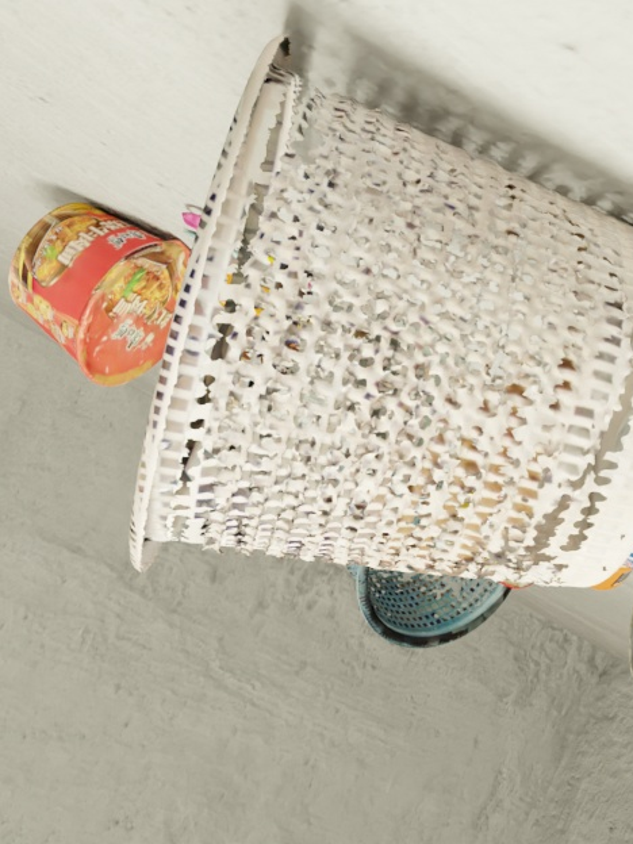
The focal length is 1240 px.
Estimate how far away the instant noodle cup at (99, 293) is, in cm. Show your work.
Opposite edges: (12, 257), (171, 325)
True size across the view ≈ 14.7 cm
Size in pixels = √((171 − 12)² + (325 − 257)²) = 173 px
Depth = focal length × true size ÷ size in pixels = 1240 × 14.7 ÷ 173 = 105.4 cm
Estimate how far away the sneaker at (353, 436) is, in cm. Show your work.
Opposite edges: (251, 424), (462, 437)
True size across the view ≈ 19.8 cm
Size in pixels = √((462 − 251)² + (437 − 424)²) = 211 px
Depth = focal length × true size ÷ size in pixels = 1240 × 19.8 ÷ 211 = 116.4 cm
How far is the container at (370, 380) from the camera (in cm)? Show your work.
Opposite edges: (282, 374), (456, 374)
True size across the view ≈ 13.0 cm
Size in pixels = 456 − 282 = 174 px
Depth = focal length × true size ÷ size in pixels = 1240 × 13.0 ÷ 174 = 92.6 cm
